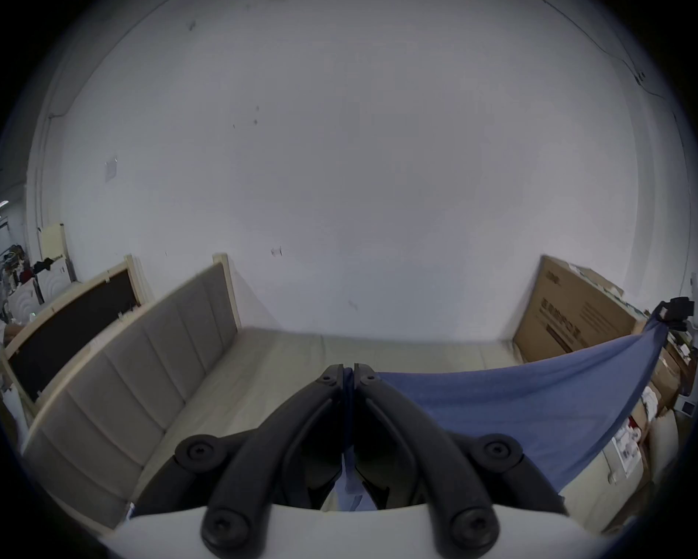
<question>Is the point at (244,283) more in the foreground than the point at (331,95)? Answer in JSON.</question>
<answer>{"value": false}</answer>
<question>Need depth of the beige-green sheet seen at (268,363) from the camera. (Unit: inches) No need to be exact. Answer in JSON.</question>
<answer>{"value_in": 31}</answer>
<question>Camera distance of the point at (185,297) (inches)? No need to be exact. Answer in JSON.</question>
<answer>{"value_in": 24}</answer>
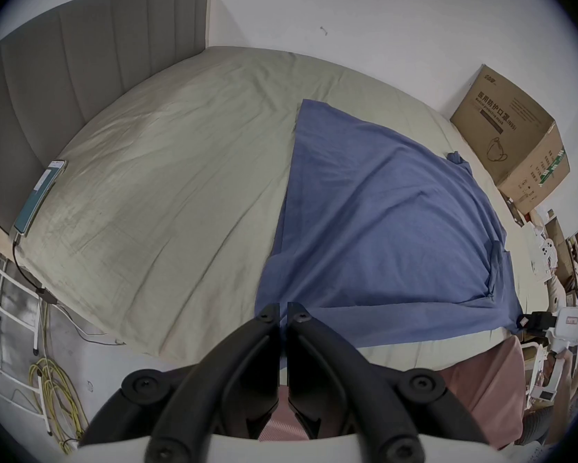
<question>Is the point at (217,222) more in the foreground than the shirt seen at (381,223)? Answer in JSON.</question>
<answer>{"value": true}</answer>
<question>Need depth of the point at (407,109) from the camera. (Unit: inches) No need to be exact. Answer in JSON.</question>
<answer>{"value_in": 23}</answer>
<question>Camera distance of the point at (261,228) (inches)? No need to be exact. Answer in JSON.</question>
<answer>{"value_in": 9}</answer>
